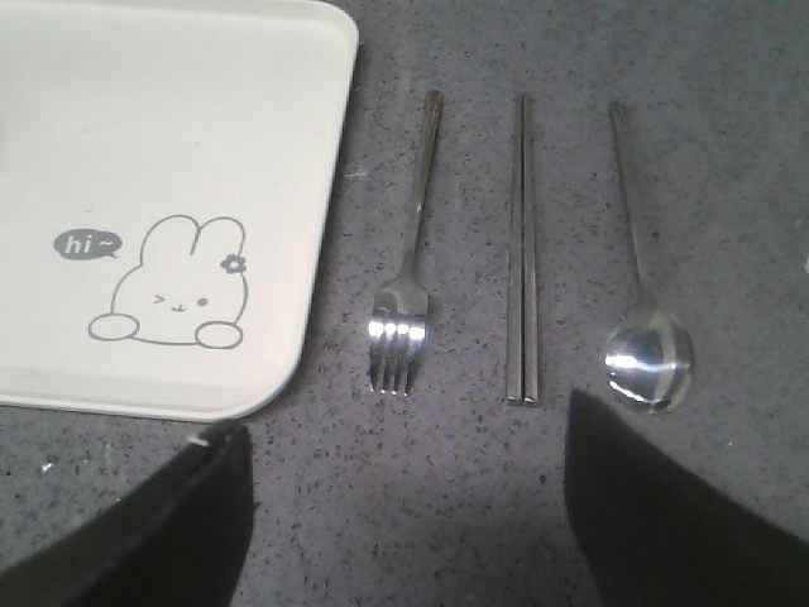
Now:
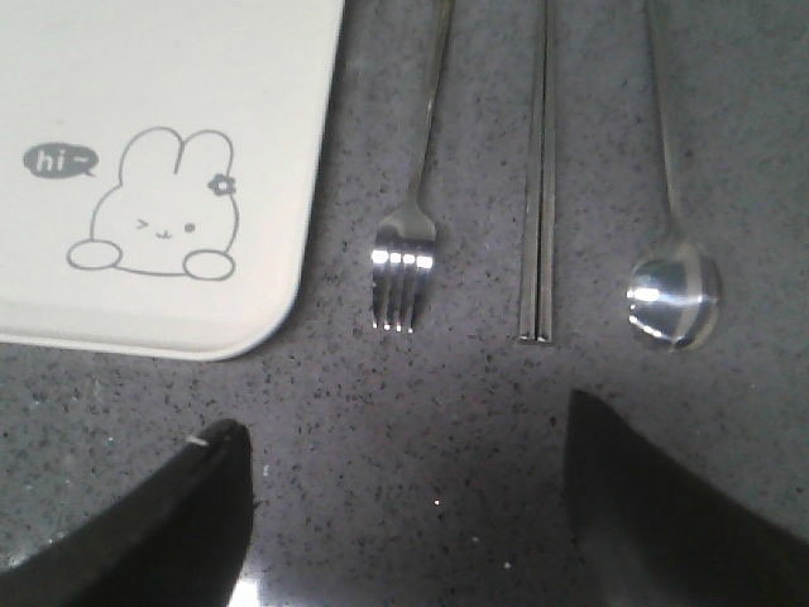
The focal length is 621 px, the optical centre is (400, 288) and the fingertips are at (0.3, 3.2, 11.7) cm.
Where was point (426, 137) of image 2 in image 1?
[418, 220]
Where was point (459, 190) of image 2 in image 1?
[449, 267]
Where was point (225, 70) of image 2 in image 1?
[240, 166]
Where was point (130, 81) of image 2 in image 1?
[155, 177]
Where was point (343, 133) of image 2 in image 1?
[344, 219]
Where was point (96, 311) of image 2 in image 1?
[112, 378]
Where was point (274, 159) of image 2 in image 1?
[282, 241]
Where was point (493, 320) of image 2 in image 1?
[483, 383]
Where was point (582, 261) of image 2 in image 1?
[563, 329]
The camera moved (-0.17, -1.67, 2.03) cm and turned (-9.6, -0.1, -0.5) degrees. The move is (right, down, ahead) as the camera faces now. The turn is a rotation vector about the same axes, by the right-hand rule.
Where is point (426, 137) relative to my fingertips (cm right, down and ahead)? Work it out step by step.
Same point in image 1: (418, 220)
Lens distortion: small
Corrected for the turn = (418, 220) rotated by (9.6, 0.1, 0.5) degrees = (421, 112)
Shift in y = 112 - 137 = -25 px
Pixels from centre = 112 - 288 = -176 px
Depth = (focal length * move down - pixels from centre * move ahead) / shift = (621 * (-1.67) - (-176) * 2.03) / (-25) = (-1037.07 - (-357.28)) / (-25) = -679.79 / (-25) = 27.2 cm
Right of the camera = (x - centre x) * depth / focal length = (426 - 400) * 27.2 / 621 = 1.1 cm
Down from the camera = (y - centre y) * depth / focal length = (137 - 288) * 27.2 / 621 = -6.6 cm
From the fingertips = (right, down, depth) - fingertips = (1.1, -6.6, 27.2) - (0.3, 3.2, 11.7) = (0.8, -9.8, 15.5) cm
Between the fingers? no
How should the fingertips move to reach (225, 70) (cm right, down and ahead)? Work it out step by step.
Same point in image 1: (240, 166)
Lens distortion: small, but the shift is too small to rely on once the turn is undone
Depth by eye: about 28.8 cm
Right of the camera: about -8.0 cm
Down from the camera: about -10.0 cm
From the fingertips = (right, down, depth) - fingertips = (-8.0, -10.0, 28.8) - (0.3, 3.2, 11.7) = (-8.3, -13.2, 17.1) cm
Between the fingers? no
